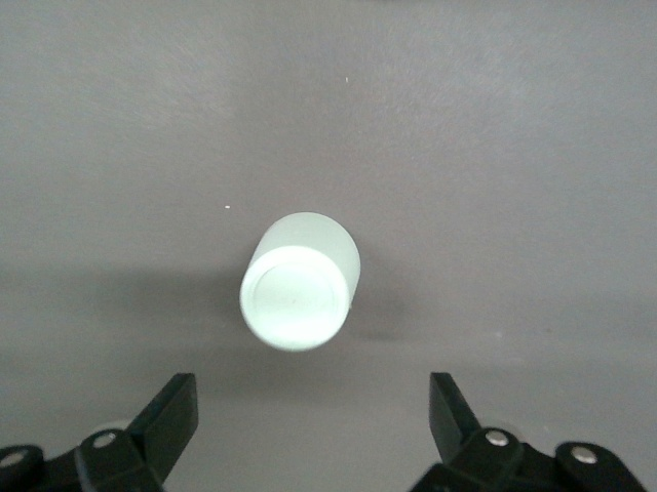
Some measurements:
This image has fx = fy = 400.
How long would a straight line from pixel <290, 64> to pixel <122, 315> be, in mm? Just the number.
218
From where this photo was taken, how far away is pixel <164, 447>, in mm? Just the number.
124
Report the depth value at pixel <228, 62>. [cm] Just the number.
26.5
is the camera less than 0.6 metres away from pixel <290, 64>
Yes
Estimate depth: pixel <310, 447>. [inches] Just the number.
12.2
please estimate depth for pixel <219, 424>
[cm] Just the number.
30.8
